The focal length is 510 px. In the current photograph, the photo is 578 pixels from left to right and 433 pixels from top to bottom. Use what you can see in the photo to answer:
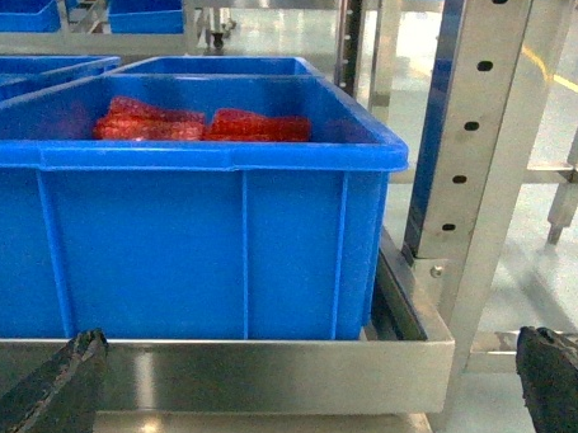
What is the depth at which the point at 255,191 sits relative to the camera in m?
0.34

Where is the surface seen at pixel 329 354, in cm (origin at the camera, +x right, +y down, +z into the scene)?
(3.0, 10.4, 38.0)

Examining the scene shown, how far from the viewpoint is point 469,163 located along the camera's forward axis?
0.46 metres

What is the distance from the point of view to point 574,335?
672mm

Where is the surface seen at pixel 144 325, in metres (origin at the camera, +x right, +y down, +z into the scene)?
(-0.110, 0.083, 0.379)

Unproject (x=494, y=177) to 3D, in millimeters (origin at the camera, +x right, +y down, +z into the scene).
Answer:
(191, -36, 488)

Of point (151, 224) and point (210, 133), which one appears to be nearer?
point (151, 224)

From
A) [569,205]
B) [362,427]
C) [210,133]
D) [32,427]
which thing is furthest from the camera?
[569,205]

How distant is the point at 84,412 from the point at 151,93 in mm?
729

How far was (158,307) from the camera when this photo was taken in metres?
0.37

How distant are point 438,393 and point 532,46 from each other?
0.29 m

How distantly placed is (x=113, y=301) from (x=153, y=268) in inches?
1.68

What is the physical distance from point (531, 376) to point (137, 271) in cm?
30.3

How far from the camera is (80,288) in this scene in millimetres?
365

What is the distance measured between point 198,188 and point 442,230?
25.8 cm

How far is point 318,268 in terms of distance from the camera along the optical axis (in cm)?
36.7

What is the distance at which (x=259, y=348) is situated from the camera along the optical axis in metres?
0.38

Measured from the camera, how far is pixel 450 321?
1.906ft

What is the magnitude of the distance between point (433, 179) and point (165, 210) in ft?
0.81

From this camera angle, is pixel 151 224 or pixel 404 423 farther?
pixel 404 423

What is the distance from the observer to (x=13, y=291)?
0.36 meters

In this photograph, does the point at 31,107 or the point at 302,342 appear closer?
the point at 302,342

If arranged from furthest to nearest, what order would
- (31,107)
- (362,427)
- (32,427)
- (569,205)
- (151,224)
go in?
(569,205) > (31,107) > (362,427) > (151,224) > (32,427)
